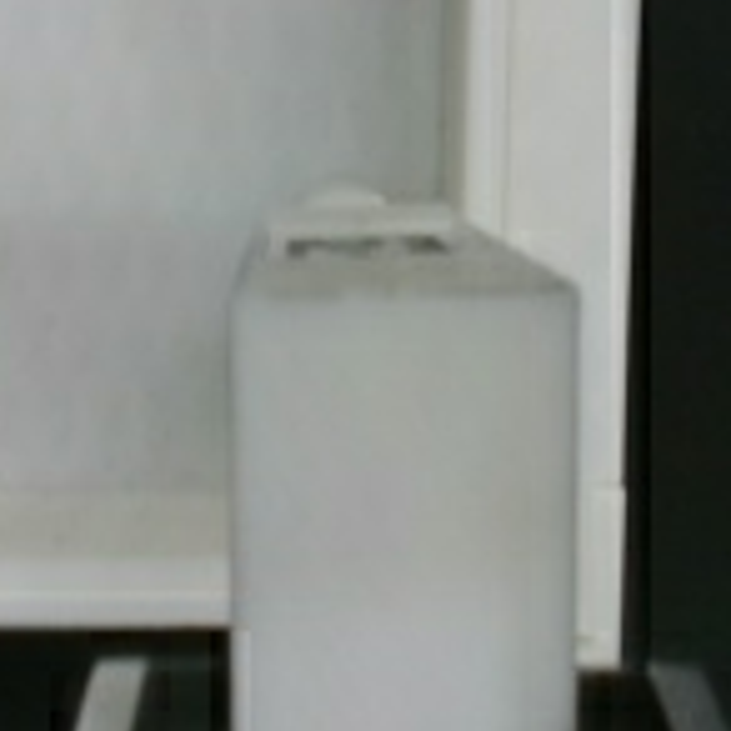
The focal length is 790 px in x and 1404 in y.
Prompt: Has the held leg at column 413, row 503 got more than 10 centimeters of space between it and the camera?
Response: no

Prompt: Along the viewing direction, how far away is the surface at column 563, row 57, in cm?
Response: around 12.7 centimeters

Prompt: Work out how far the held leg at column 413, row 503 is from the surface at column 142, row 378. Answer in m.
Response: around 0.104 meters

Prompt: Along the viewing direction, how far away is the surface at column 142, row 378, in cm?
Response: around 15.7 centimeters

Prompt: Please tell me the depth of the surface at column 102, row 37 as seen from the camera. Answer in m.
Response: around 0.151 meters

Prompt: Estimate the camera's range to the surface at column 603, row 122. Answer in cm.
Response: around 12.8 centimeters

